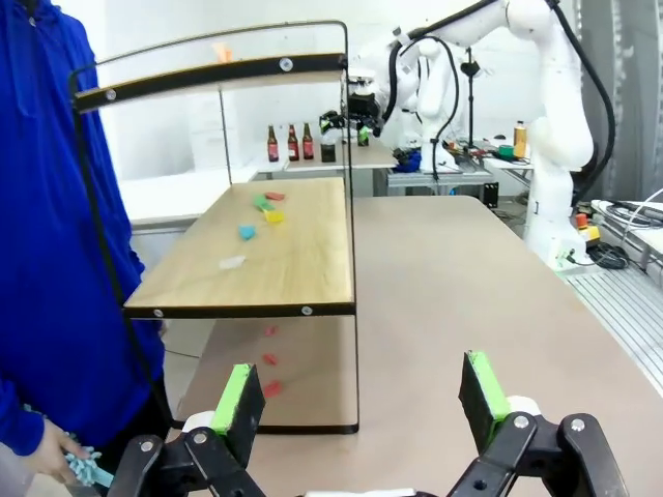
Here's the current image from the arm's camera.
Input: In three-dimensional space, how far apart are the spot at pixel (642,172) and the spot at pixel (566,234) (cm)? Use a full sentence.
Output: The distance from the spot at pixel (642,172) to the spot at pixel (566,234) is 285.1 cm.
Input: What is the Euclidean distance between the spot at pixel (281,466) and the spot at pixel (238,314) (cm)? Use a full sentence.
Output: The spot at pixel (281,466) and the spot at pixel (238,314) are 16.2 cm apart.
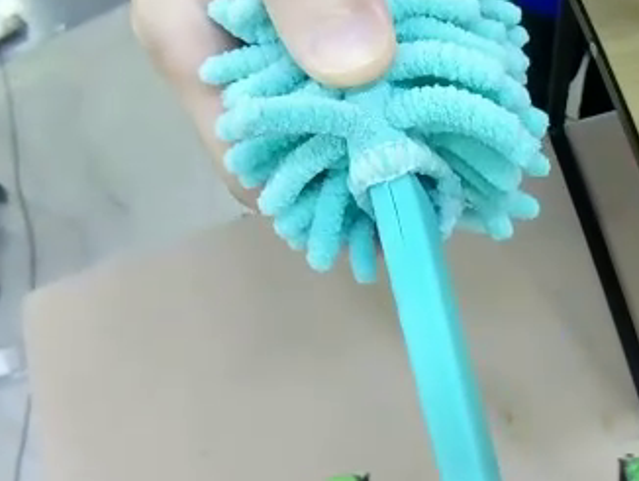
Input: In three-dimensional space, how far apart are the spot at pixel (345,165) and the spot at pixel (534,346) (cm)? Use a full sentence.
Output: The distance from the spot at pixel (345,165) to the spot at pixel (534,346) is 29.3 cm.
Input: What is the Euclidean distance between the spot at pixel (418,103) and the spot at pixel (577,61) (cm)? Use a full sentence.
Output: The spot at pixel (418,103) and the spot at pixel (577,61) are 26.7 cm apart.
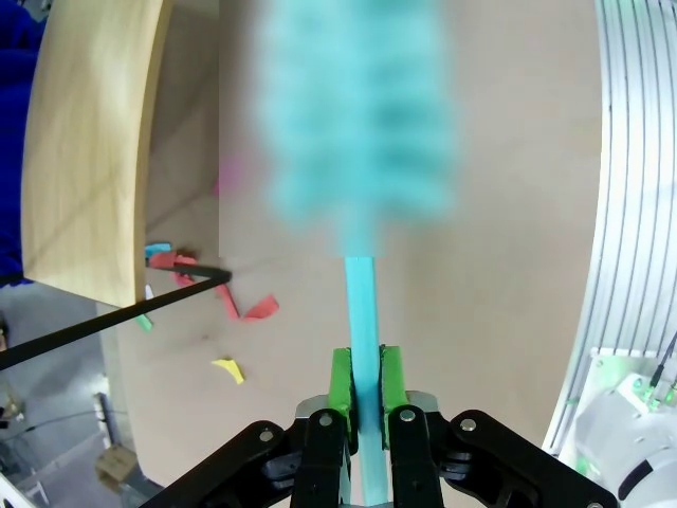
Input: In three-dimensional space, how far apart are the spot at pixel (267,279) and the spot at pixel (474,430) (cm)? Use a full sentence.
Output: The distance from the spot at pixel (267,279) to the spot at pixel (474,430) is 35.2 cm.
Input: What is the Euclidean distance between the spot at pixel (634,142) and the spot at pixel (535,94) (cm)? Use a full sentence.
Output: The spot at pixel (634,142) and the spot at pixel (535,94) are 24.5 cm apart.
